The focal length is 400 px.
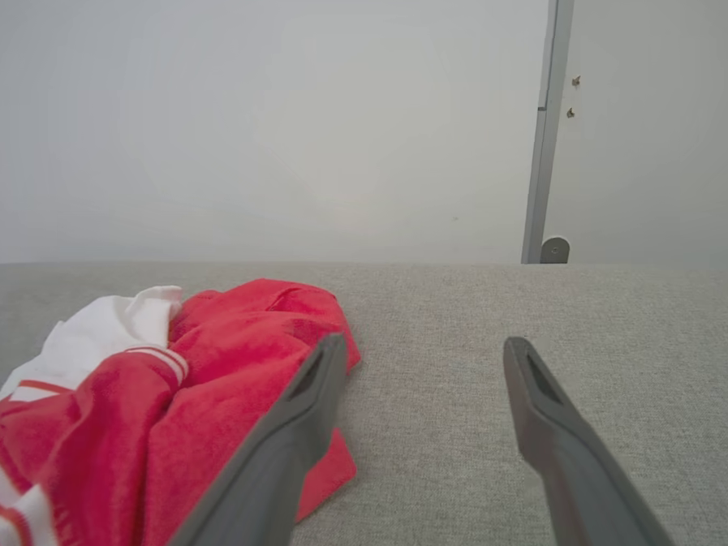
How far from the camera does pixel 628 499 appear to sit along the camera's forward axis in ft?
0.18

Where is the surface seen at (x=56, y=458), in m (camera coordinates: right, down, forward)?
(-0.104, 0.063, 0.146)

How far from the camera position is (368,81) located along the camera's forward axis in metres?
0.49

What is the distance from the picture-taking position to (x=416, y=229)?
1.906ft

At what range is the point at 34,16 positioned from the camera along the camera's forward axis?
53.7cm

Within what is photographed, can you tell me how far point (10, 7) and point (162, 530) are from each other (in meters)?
0.68

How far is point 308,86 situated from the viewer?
514mm

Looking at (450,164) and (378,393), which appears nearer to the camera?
(378,393)

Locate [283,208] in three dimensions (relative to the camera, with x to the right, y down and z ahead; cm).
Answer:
(-11.5, -9.3, 60.5)

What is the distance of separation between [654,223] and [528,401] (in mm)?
615

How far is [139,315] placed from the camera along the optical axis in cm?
24.6

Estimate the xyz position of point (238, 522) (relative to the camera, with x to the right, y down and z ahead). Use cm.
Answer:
(-2.0, 3.9, 6.5)

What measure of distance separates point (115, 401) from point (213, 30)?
0.48 meters

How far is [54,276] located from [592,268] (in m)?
0.51

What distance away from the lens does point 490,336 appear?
0.853 feet

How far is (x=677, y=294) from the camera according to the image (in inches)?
10.98

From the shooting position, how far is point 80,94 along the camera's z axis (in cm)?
57.8

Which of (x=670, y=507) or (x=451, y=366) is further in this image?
(x=451, y=366)

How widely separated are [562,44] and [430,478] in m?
0.48

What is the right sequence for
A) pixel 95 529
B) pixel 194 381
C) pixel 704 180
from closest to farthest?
pixel 95 529 → pixel 194 381 → pixel 704 180

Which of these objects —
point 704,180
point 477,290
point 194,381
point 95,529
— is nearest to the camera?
point 95,529

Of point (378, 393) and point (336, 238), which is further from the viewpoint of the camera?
point (336, 238)

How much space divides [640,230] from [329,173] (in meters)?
0.46
